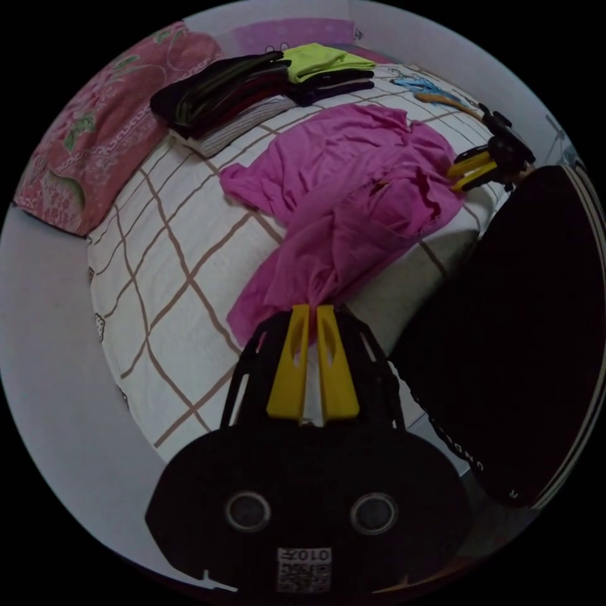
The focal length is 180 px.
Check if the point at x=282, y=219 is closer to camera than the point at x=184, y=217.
Yes.

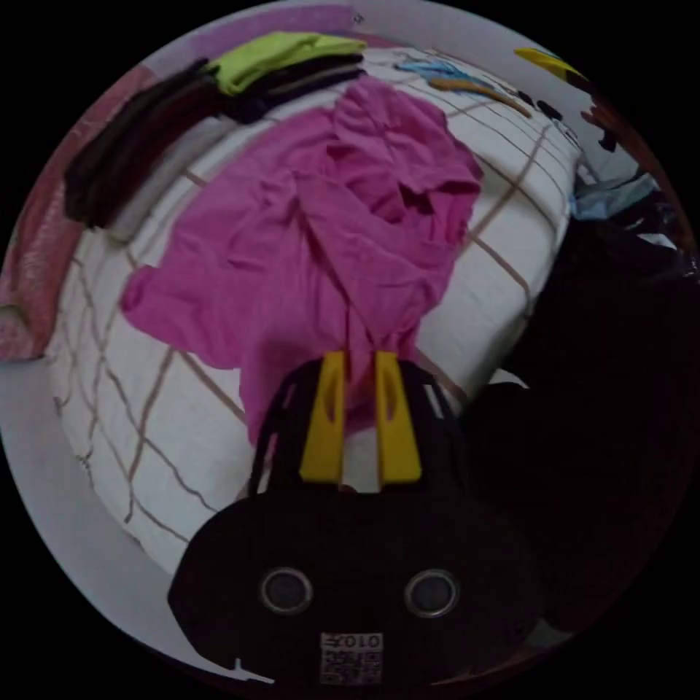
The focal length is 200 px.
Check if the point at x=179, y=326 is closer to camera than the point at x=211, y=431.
Yes.

